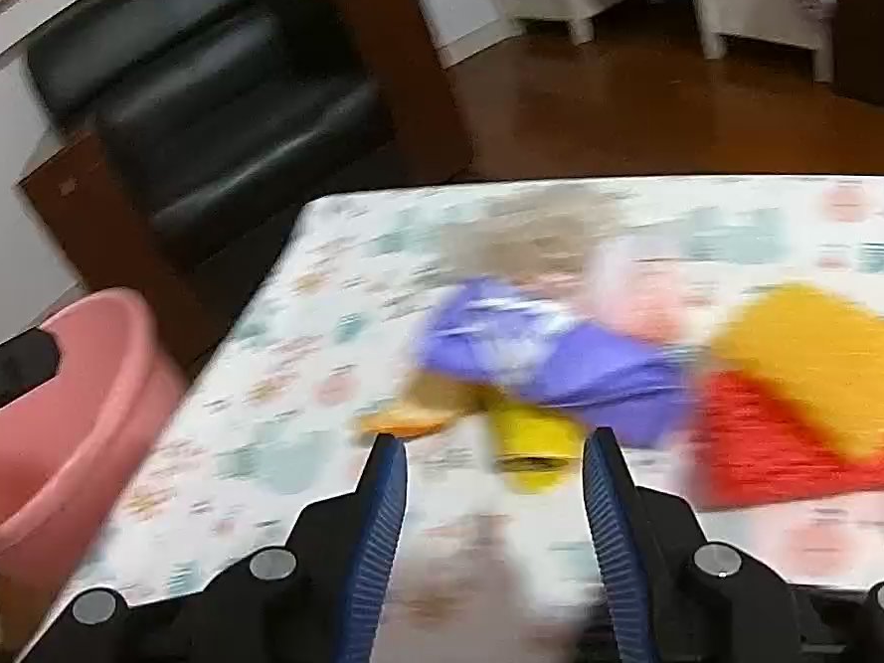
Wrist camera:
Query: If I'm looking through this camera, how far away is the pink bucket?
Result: The pink bucket sits about 37.6 cm away.
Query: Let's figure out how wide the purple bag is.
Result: Around 3.5 cm across.
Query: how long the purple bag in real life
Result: Probably 9.9 cm.
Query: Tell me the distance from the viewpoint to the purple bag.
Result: The camera is 22.2 cm from the purple bag.
